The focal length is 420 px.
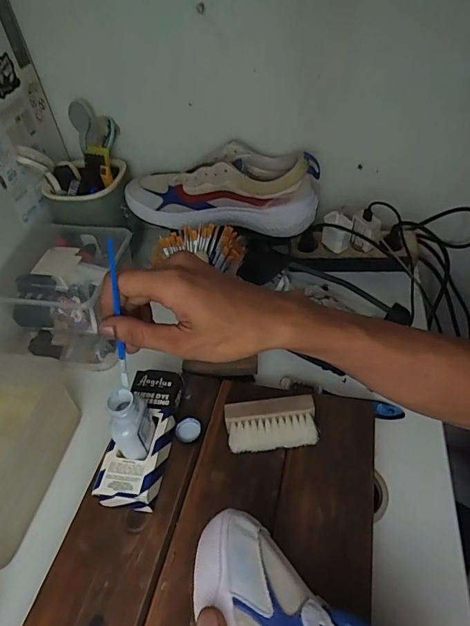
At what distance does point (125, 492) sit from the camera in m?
0.39

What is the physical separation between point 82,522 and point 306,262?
47.0 cm

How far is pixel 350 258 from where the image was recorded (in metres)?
0.66

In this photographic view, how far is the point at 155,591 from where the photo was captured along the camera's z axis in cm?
36.8

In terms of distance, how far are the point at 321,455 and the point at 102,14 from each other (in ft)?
2.39

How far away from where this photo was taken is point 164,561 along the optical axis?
38.3cm

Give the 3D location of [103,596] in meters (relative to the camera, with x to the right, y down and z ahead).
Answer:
(-0.115, 0.249, 0.367)

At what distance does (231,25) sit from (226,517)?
1.979 ft

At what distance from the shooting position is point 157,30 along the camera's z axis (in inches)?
25.23

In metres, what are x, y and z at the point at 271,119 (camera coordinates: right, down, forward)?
(0.066, -0.346, 0.751)

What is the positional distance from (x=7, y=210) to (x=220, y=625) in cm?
58.8

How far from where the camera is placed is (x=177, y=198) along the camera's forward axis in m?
0.63

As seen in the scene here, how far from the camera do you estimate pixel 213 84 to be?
2.279ft

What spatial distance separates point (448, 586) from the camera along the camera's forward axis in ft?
1.33

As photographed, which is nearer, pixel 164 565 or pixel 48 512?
pixel 164 565

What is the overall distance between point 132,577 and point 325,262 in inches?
19.49

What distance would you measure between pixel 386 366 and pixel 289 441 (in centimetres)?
15.1

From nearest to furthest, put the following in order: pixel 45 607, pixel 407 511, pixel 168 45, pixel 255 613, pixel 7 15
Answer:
pixel 255 613, pixel 45 607, pixel 407 511, pixel 7 15, pixel 168 45

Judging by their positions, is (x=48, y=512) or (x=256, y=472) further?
(x=48, y=512)

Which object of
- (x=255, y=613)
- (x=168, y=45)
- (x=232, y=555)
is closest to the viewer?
(x=255, y=613)

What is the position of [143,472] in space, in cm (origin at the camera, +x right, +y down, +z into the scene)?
(-8.8, 15.5, 40.5)

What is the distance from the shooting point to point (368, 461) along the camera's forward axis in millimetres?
442

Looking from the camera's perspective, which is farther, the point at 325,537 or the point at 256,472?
the point at 256,472
